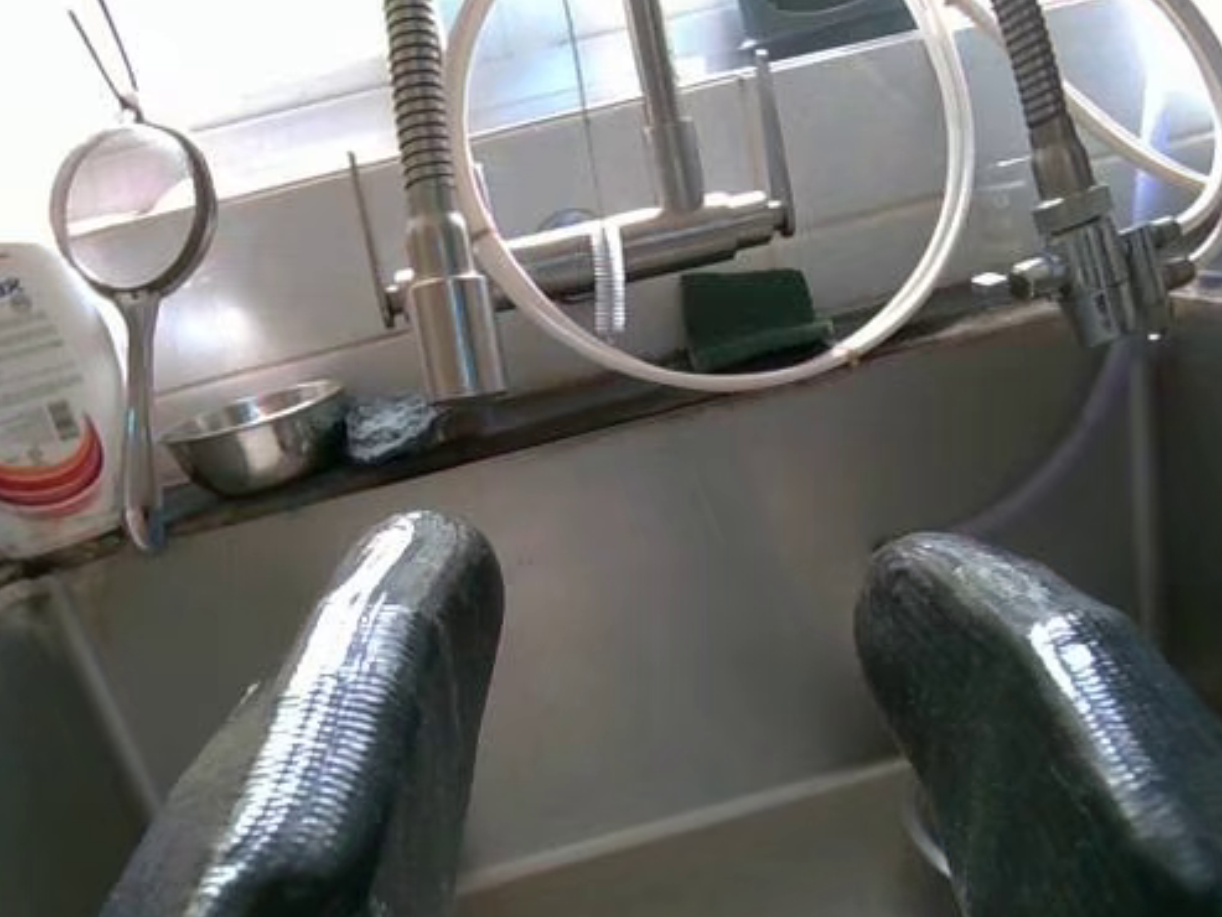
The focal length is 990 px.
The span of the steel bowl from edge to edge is 7.5 centimeters.
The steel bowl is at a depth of 43.6 centimeters.
